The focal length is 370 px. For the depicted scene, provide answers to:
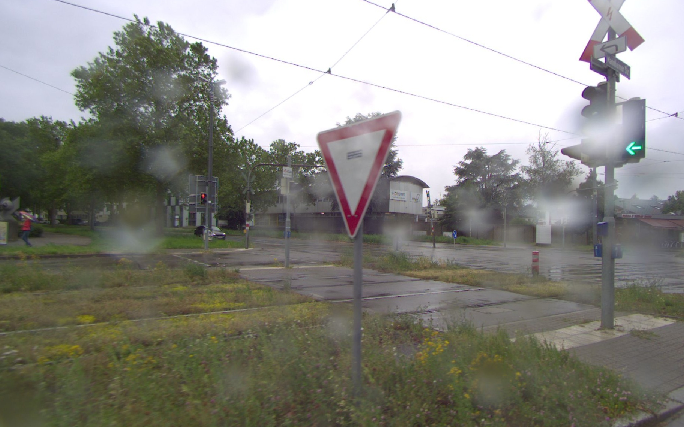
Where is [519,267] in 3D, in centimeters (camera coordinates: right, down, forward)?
(548, 161, 1128)

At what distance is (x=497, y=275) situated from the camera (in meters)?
11.0

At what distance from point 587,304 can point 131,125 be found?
38156 mm

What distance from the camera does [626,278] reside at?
7.88 metres

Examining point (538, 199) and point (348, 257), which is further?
point (538, 199)

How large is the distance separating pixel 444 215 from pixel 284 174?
133 feet

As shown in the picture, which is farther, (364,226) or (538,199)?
(538,199)

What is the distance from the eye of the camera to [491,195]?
72.0 meters

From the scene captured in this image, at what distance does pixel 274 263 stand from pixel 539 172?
44.5 meters

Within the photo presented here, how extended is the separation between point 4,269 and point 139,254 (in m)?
8.05

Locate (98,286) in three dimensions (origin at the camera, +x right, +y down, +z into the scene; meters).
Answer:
(-5.34, 1.54, 8.21)

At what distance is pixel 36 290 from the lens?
24.2 ft

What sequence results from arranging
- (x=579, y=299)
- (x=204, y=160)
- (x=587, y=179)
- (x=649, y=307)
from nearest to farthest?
(x=649, y=307), (x=579, y=299), (x=204, y=160), (x=587, y=179)

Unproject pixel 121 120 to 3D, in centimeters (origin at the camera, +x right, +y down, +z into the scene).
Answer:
(-1720, -695, 2929)

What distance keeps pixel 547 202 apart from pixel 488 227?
8241 millimetres

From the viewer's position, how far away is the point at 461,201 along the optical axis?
47.8 m

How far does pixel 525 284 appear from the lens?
9.33 meters

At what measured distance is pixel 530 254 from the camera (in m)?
11.4

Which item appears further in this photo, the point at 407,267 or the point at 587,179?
the point at 587,179

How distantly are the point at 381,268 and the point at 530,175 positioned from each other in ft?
137

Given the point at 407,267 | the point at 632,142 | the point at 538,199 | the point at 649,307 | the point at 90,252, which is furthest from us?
the point at 538,199

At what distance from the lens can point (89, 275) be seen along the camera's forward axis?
8529mm

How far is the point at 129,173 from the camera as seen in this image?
38.3 metres
